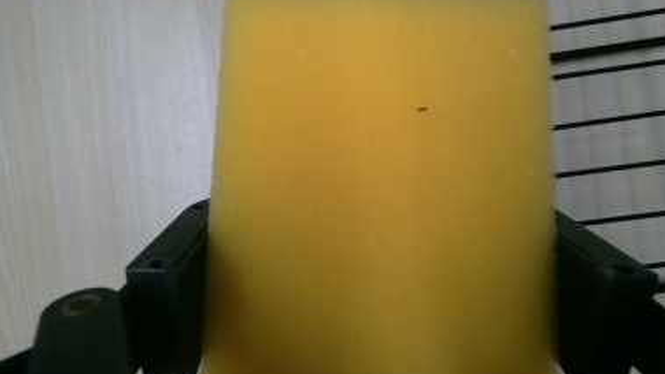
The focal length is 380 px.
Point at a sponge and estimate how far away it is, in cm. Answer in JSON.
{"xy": [379, 197], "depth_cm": 7.7}
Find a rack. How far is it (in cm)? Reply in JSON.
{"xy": [625, 111], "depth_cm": 16.5}
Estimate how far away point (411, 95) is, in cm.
7.6
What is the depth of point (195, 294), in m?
0.074
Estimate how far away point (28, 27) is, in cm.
18.7
